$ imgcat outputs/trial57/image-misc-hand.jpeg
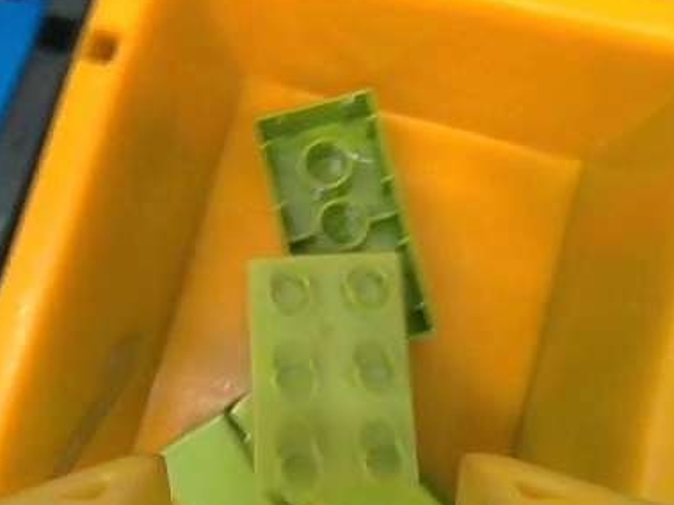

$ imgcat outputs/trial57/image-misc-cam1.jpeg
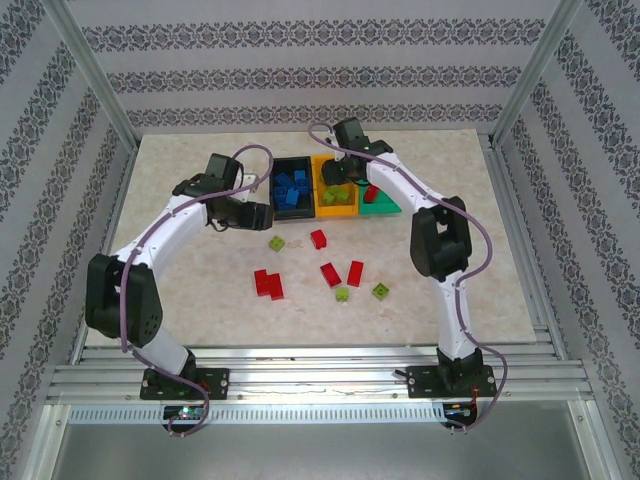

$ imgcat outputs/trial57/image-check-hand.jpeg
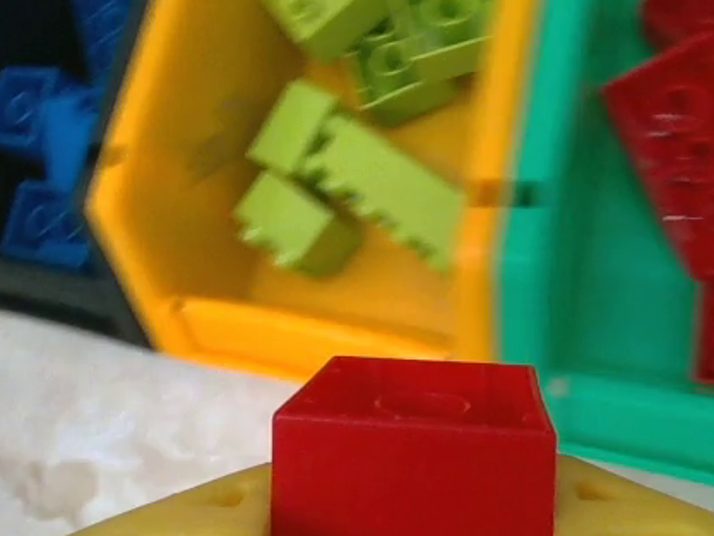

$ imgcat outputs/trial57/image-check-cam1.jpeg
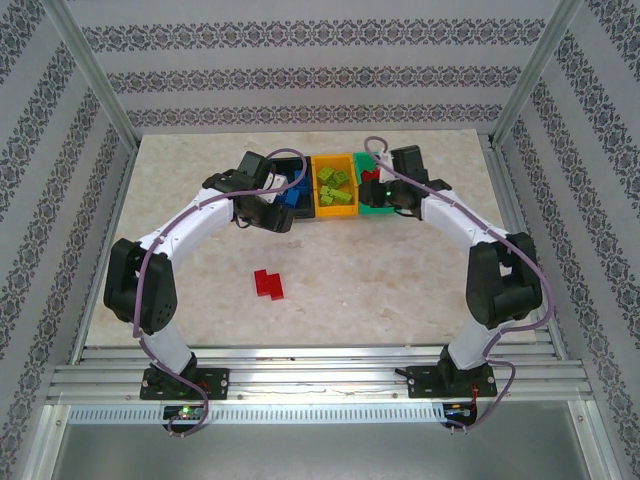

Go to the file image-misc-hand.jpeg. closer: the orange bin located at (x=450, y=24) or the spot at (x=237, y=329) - The orange bin located at (x=450, y=24).
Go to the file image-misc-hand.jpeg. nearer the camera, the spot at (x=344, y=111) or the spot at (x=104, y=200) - The spot at (x=104, y=200).
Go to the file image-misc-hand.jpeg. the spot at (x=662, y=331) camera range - 118 mm.
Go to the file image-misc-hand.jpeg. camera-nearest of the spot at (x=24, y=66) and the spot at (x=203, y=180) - The spot at (x=24, y=66).
